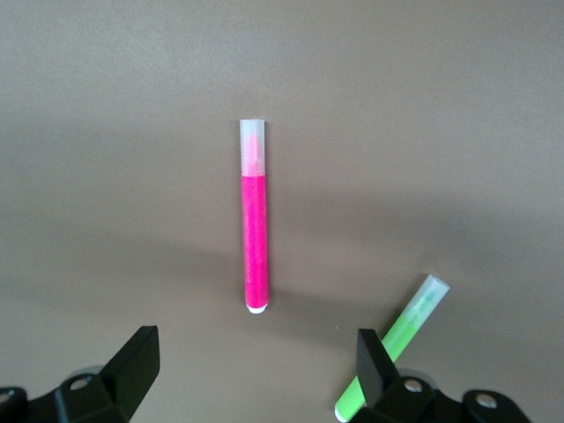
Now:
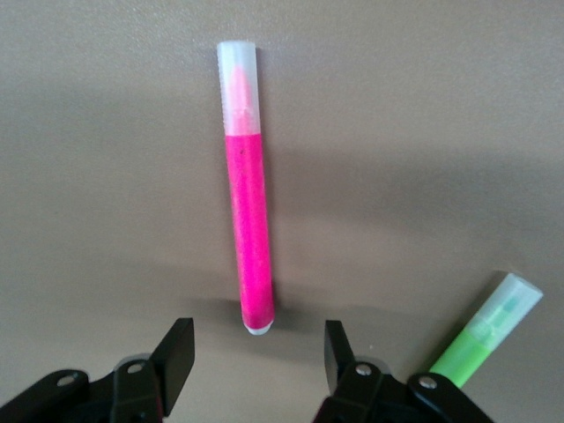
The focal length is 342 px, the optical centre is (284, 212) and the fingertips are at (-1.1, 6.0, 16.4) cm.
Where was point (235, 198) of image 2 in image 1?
[246, 216]
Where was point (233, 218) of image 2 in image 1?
[243, 229]
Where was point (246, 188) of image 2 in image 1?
[254, 210]
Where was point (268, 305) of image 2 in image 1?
[265, 292]
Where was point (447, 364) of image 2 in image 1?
[390, 340]
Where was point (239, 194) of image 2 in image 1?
[249, 214]
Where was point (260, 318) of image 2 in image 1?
[258, 301]
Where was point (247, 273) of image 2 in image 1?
[251, 269]
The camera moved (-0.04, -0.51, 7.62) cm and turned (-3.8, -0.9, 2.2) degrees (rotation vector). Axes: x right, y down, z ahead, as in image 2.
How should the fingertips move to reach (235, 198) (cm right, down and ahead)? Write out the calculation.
In image 1: (246, 216)
Lens distortion: small
Corrected for the turn = (246, 216) rotated by (3.8, 0.9, -2.2) degrees = (251, 195)
Parallax in x = 251 - 235 = 16 px
Pixels from centre = 251 - 284 = -33 px
Depth = (focal length · move right - pixels from centre · move ahead) / parallax = (342 · (-0.04) - (-33) · 7.62) / 16 = (-13.68 - (-251.46)) / 16 = 237.78 / 16 = 14.9 cm
Right of the camera = (x - centre x) · depth / focal length = (235 - 284) · 14.9 / 342 = -2.1 cm
Down from the camera = (y - centre y) · depth / focal length = (198 - 212) · 14.9 / 342 = -0.6 cm
Offset = (right, down, depth) - fingertips = (-2.1, -0.6, 14.9) - (-1.1, 6.0, 16.4) = (-1.0, -6.6, -1.5) cm
Would the fingertips close on that exact spot? no
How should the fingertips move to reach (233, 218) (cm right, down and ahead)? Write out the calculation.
In image 1: (243, 229)
Lens distortion: small
Corrected for the turn = (243, 229) rotated by (3.8, 0.9, -2.2) degrees = (249, 208)
Parallax in x = 249 - 233 = 16 px
Pixels from centre = 249 - 284 = -35 px
Depth = (focal length · move right - pixels from centre · move ahead) / parallax = (342 · (-0.04) - (-35) · 7.62) / 16 = (-13.68 - (-266.7)) / 16 = 253.02 / 16 = 15.8 cm
Right of the camera = (x - centre x) · depth / focal length = (233 - 284) · 15.8 / 342 = -2.4 cm
Down from the camera = (y - centre y) · depth / focal length = (218 - 212) · 15.8 / 342 = 0.3 cm
Offset = (right, down, depth) - fingertips = (-2.4, 0.3, 15.8) - (-1.1, 6.0, 16.4) = (-1.3, -5.7, -0.6) cm
Would the fingertips close on that exact spot? no
